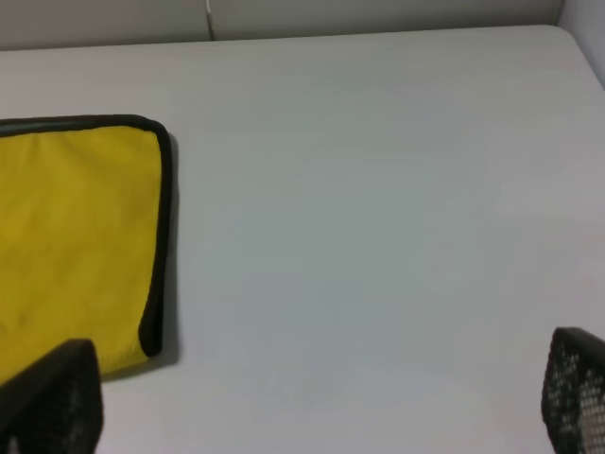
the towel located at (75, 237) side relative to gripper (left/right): Left
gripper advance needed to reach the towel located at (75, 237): 0.334 m
